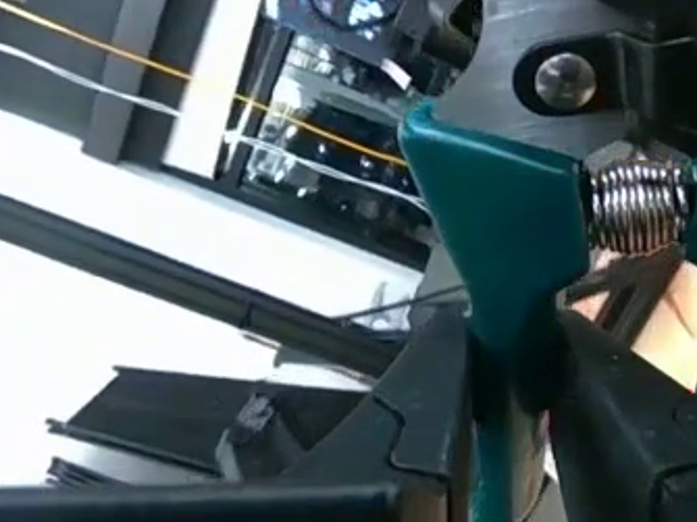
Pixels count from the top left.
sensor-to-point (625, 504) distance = 7 centimeters
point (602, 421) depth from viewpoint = 7 centimeters
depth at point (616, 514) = 7 centimeters
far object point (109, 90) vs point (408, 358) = point (109, 90)
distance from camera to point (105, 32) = 375 centimeters
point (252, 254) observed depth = 388 centimeters
